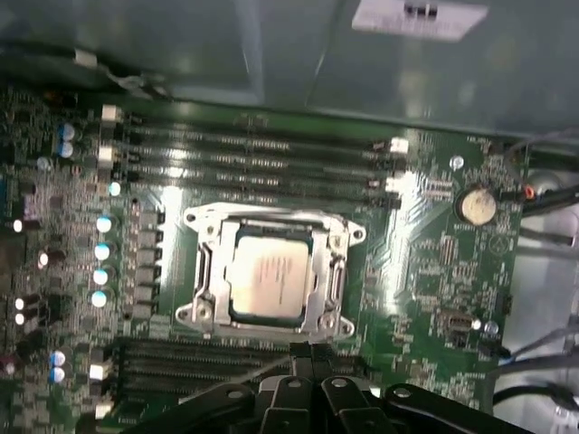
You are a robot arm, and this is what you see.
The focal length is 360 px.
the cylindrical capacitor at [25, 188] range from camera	198 millimetres.
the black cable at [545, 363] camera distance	174 millimetres.
